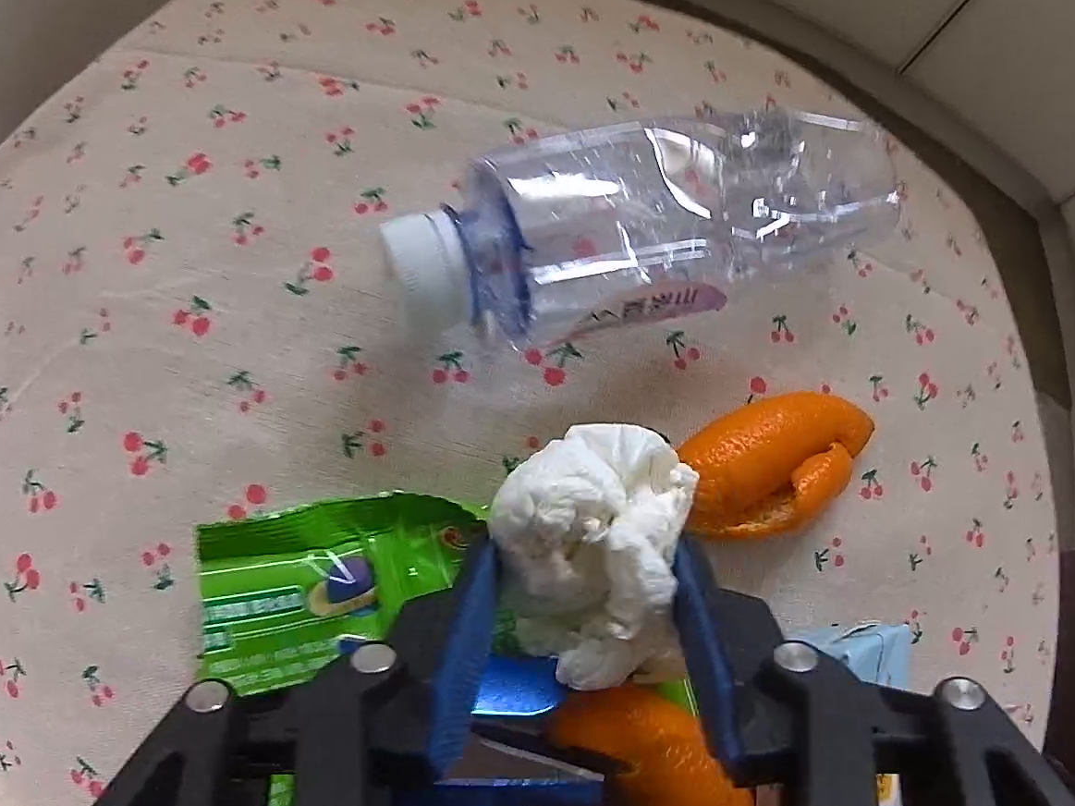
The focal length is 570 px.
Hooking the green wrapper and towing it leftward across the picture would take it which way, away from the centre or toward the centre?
Away from the centre.
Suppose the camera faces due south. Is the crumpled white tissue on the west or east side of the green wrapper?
West.
